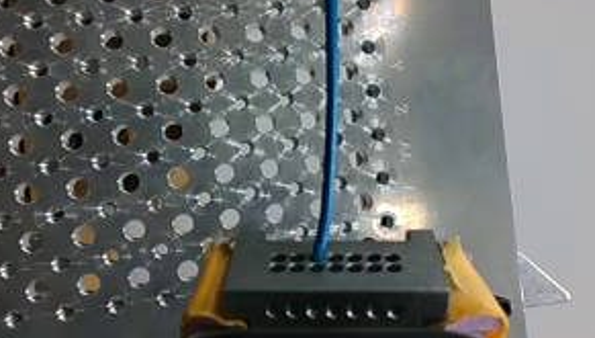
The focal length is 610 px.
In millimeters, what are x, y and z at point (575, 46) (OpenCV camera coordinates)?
(146, -65, 321)

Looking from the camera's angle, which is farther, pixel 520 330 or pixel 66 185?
pixel 520 330

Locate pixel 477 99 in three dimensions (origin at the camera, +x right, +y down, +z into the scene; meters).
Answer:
(0.084, -0.033, 0.286)

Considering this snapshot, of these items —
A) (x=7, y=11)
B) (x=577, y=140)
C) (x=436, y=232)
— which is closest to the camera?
(x=7, y=11)

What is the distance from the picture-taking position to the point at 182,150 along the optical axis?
0.872 ft

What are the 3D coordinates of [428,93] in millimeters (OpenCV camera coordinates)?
(61, -35, 283)

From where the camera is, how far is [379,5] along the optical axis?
0.921 feet

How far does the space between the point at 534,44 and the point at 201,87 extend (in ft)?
0.572

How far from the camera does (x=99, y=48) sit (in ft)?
0.861

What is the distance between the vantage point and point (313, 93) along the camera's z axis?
27.5 centimetres

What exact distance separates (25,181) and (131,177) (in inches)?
1.62

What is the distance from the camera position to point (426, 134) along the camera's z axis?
0.282m

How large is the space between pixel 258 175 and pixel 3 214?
4.10 inches

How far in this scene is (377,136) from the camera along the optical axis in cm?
27.9

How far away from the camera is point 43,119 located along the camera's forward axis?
26.1 cm

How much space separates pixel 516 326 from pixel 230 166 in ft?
0.501

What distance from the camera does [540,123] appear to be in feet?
1.040

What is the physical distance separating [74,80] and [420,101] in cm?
15.0

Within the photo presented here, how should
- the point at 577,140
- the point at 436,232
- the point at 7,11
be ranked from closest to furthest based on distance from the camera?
the point at 7,11 → the point at 436,232 → the point at 577,140

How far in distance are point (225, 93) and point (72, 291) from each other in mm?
104

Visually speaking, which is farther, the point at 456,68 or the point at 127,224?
the point at 456,68

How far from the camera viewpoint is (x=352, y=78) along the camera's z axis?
0.915 ft

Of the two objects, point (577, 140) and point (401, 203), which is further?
point (577, 140)
